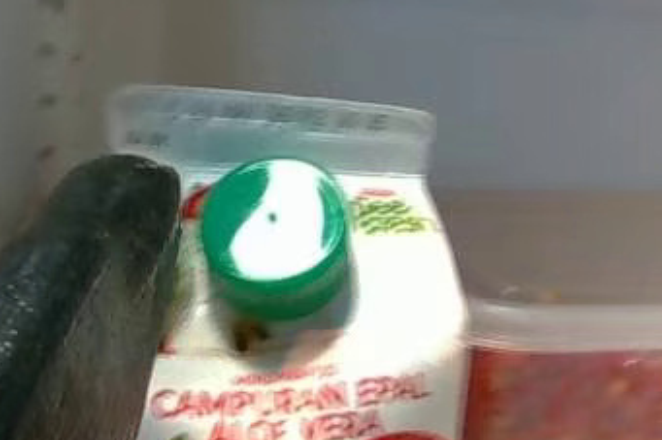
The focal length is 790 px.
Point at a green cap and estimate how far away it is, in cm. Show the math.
Location: (272, 216)
Edge pixels: (273, 159), (273, 318)
Size in pixels = 318 - 159 = 159 px
Physical size: about 2.6 cm
Distance from the camera = focal length * physical size / size in pixels = 790 * 2.6 / 159 = 12.9 cm
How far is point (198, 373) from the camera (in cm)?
12.1
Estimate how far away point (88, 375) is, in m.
0.068
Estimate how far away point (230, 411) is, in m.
0.121
